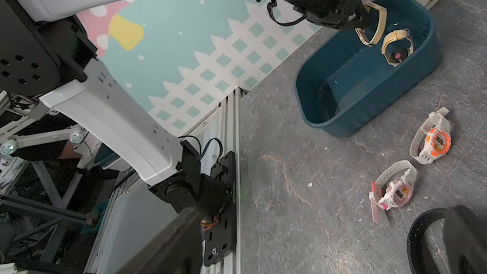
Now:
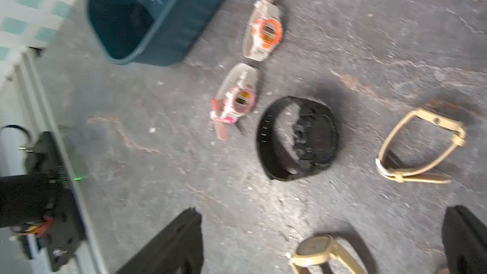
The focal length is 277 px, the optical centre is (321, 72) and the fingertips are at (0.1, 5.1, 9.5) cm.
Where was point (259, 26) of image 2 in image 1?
[432, 135]
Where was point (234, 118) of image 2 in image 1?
[388, 206]
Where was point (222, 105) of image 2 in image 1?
[382, 191]
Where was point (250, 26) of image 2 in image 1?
[421, 131]
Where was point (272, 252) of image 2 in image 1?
out of view
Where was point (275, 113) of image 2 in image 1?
[431, 220]
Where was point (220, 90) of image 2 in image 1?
[381, 177]
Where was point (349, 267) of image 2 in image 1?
out of view
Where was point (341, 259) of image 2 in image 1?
out of view
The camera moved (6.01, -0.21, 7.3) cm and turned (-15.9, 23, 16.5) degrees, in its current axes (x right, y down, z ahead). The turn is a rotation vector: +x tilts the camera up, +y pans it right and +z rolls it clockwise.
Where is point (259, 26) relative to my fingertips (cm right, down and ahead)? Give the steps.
Match in image 1: (432, 135)
Lens distortion: small
With the camera's turn undone = (432, 135) rotated by (15.9, -23, -16.5) degrees = (317, 40)
Disparity in x = 317 - 259 = 58 px
Pixels from centre = 317 - 321 = -4 px
Depth = (focal length * move right - pixels from centre * move ahead) / disparity = (277 * 6.01 - (-4) * 7.3) / 58 = (1664.77 - (-29.2)) / 58 = 1693.97 / 58 = 29.2 cm
Right of the camera: about -6.5 cm
Down from the camera: about -4.5 cm
Offset = (right, down, depth) - fingertips = (-6.5, -4.5, 29.2) - (0.1, 5.1, 9.5) = (-6.6, -9.6, 19.7) cm
Would closing now pinch that exact spot? no
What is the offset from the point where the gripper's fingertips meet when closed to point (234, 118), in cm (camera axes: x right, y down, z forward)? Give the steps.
Match in image 1: (388, 206)
Lens distortion: small
With the camera's turn undone = (388, 206) rotated by (15.9, -23, -16.5) degrees = (296, 112)
Disparity in x = 296 - 234 = 62 px
Pixels from centre = 296 - 321 = -25 px
Depth = (focal length * move right - pixels from centre * move ahead) / disparity = (277 * 6.01 - (-25) * 7.3) / 62 = (1664.77 - (-182.5)) / 62 = 1847.27 / 62 = 29.8 cm
Right of the camera: about -9.3 cm
Down from the camera: about 4.5 cm
Offset = (right, down, depth) - fingertips = (-9.3, 4.5, 29.8) - (0.1, 5.1, 9.5) = (-9.4, -0.6, 20.3) cm
Would closing now pinch that exact spot? no
